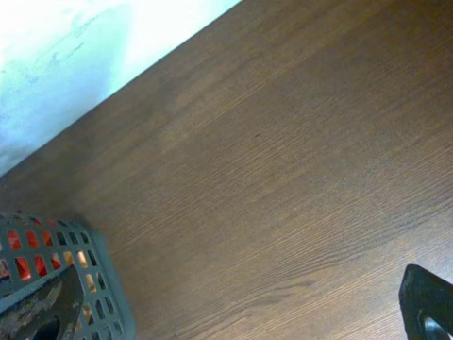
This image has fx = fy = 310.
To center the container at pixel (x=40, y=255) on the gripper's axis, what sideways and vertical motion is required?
The gripper should go 24.5 centimeters left and 17.3 centimeters down.

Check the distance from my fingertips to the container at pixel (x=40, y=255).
The container at pixel (x=40, y=255) is 36.7 centimeters away.

